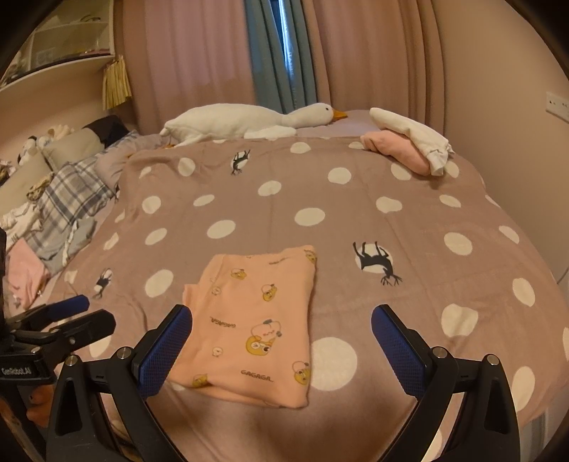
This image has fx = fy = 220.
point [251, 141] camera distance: 0.725 m
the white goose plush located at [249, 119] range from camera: 0.787 m
